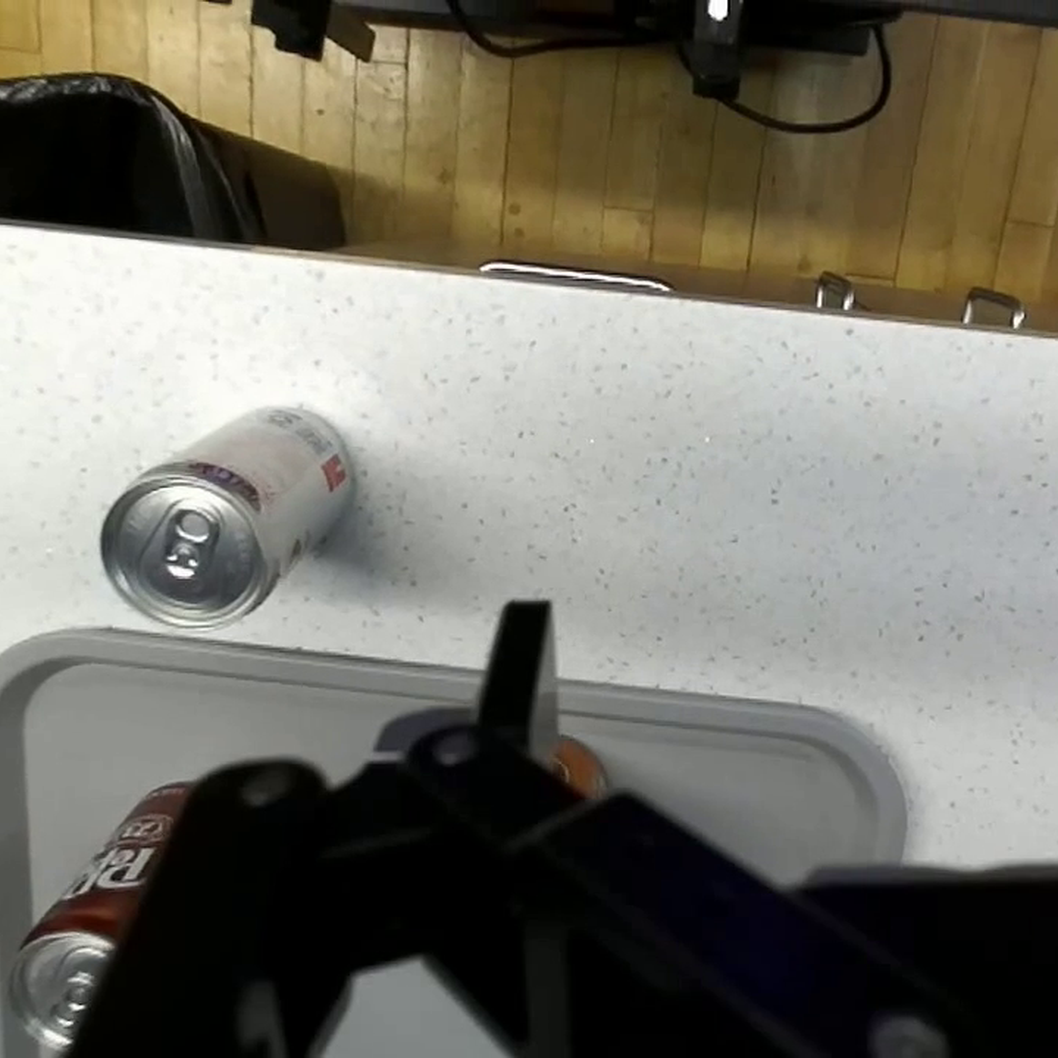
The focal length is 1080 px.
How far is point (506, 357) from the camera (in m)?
0.429
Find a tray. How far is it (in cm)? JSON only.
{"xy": [106, 714], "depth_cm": 47.7}
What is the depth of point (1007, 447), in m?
0.439
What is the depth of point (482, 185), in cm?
119.6
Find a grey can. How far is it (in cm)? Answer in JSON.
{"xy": [224, 512], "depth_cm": 34.6}
